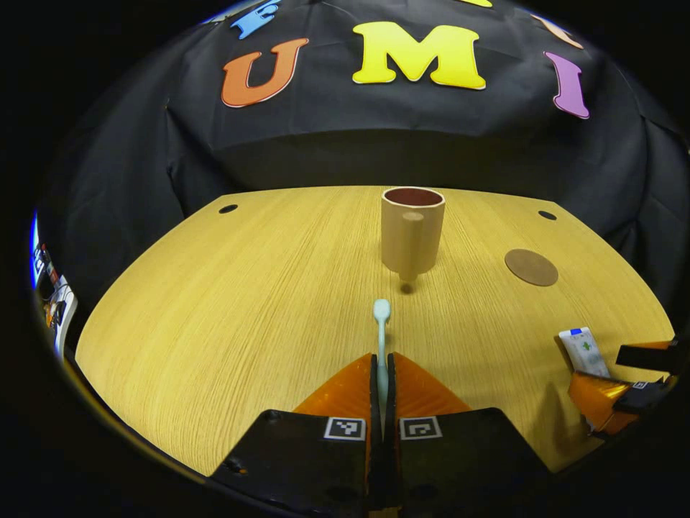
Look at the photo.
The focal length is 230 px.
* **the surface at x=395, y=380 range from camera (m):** 0.104
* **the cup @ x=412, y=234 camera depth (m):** 0.196
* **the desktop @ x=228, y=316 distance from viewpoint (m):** 0.228
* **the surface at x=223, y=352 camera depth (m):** 0.188
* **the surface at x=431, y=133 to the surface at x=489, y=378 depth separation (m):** 0.281
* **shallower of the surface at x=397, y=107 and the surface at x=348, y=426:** surface at x=348, y=426
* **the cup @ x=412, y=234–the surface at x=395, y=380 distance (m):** 0.139
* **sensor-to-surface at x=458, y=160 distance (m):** 0.451
